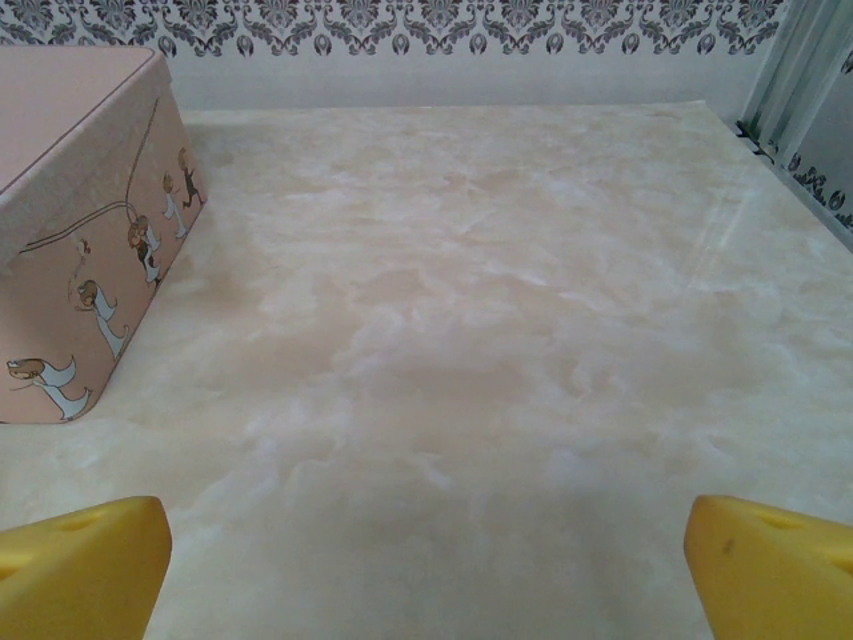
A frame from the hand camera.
**To push the lid off the nearer of the photo's left and right edges, which side of it do I poke, left or right?**
Right

**Which side edge of the image, right or left, would the pink box seen at <101, 196> reach first if pushed sideways along the shortest route out?**
Left

**If the lid were slid left in the camera's view with the gripper held still, would the two get closer?**
No

